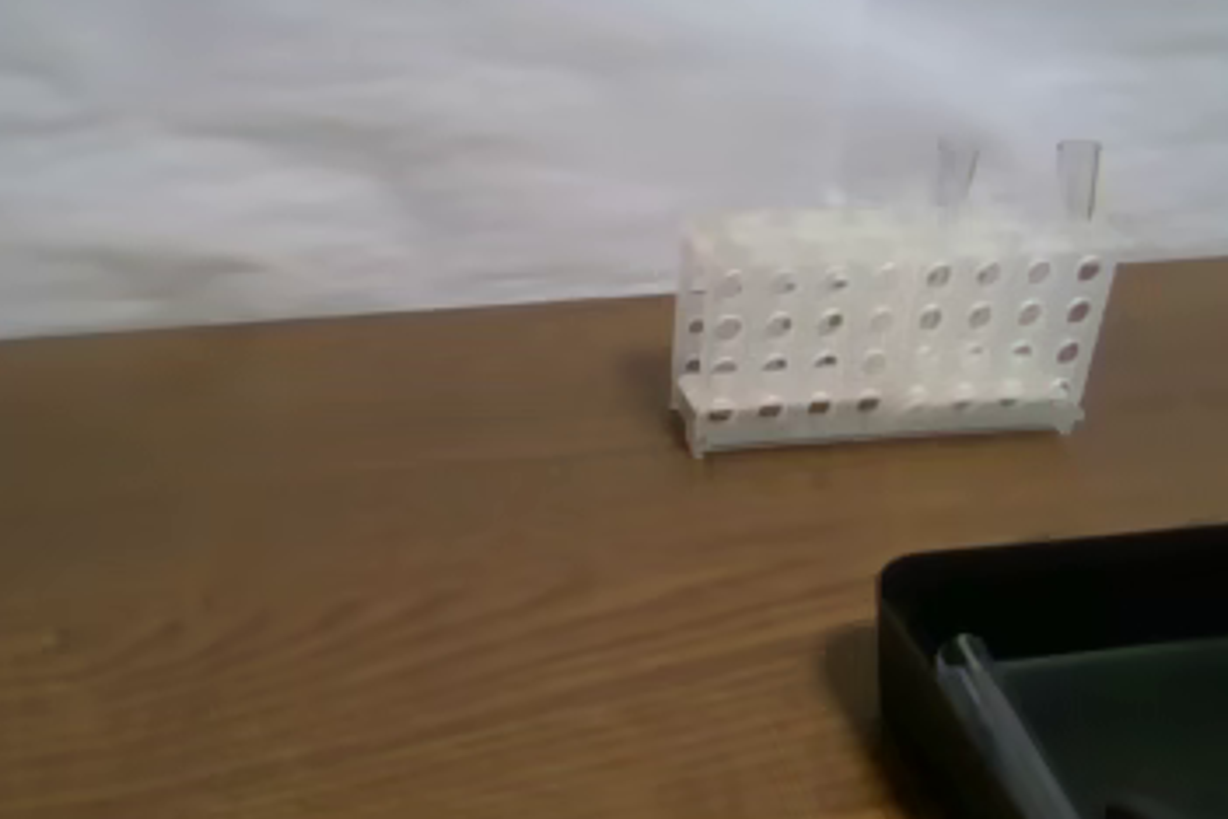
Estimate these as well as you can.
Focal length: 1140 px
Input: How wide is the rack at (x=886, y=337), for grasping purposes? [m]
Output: 0.100
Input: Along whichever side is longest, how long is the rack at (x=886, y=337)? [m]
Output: 0.188
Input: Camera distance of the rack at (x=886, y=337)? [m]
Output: 0.482
